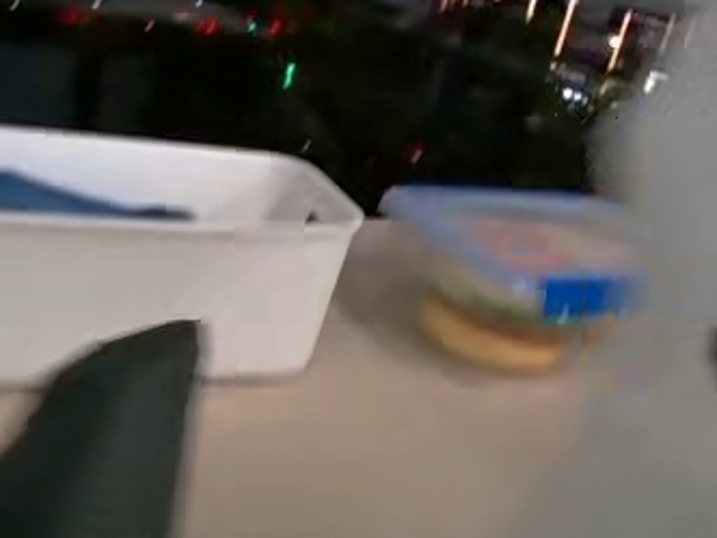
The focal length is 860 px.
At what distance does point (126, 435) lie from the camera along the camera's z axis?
7.5 cm

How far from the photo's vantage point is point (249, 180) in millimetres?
516

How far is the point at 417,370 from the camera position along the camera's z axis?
0.51m

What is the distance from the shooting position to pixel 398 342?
54.4 cm

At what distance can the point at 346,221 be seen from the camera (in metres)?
0.46
